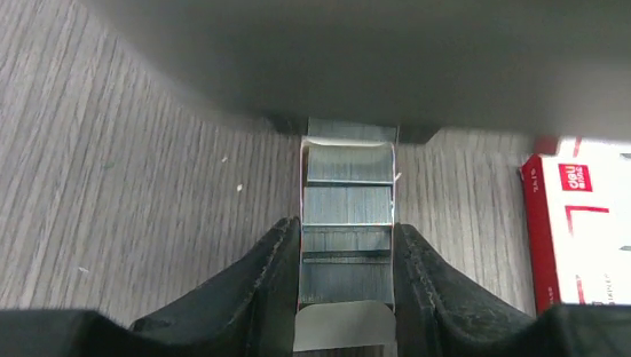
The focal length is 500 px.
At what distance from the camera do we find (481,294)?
0.274 ft

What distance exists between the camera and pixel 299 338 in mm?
139

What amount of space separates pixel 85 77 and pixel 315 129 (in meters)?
0.088

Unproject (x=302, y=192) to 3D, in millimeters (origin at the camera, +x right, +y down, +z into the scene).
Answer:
(-3, 4, 148)

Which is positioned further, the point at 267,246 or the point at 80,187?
the point at 80,187

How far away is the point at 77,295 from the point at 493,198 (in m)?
0.133

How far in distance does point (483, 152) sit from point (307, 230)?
0.237 feet

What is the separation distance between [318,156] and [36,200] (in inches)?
3.51

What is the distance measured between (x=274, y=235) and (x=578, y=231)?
0.092 metres

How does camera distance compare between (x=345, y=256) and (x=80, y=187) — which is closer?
(x=345, y=256)

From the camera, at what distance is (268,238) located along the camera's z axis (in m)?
0.120

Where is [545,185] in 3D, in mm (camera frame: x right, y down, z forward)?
(73, 2, 151)

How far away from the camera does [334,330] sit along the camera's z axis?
13.8cm

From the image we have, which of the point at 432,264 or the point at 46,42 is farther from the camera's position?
the point at 46,42

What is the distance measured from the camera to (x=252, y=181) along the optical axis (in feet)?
0.541

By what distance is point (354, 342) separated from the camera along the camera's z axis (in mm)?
140

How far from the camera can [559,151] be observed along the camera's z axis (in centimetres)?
15.7

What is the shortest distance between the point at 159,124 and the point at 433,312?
0.418ft

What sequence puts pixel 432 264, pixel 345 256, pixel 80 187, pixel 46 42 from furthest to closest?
pixel 46 42
pixel 80 187
pixel 345 256
pixel 432 264

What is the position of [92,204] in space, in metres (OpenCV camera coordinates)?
(-0.069, 0.008, 0.160)

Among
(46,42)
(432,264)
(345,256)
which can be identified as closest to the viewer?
(432,264)

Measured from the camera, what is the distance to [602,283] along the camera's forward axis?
0.448 feet

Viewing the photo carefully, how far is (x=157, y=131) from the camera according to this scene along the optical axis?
0.562 feet
